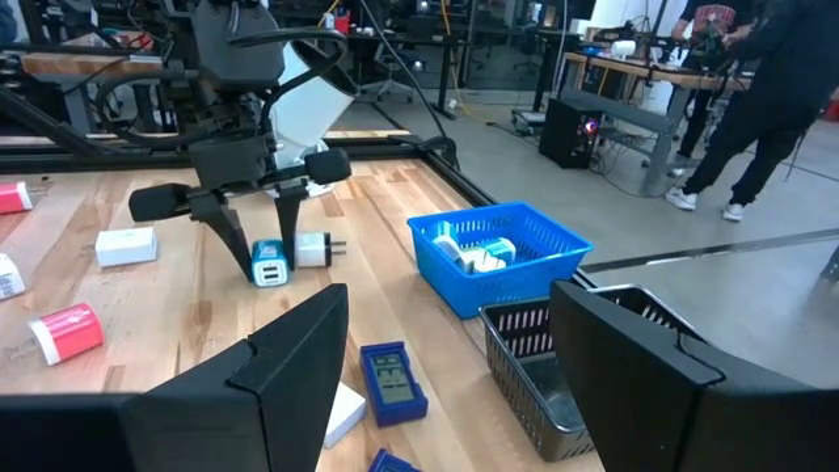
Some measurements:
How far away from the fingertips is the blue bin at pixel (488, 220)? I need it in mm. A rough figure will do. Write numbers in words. Three hundred seventy-six millimetres.
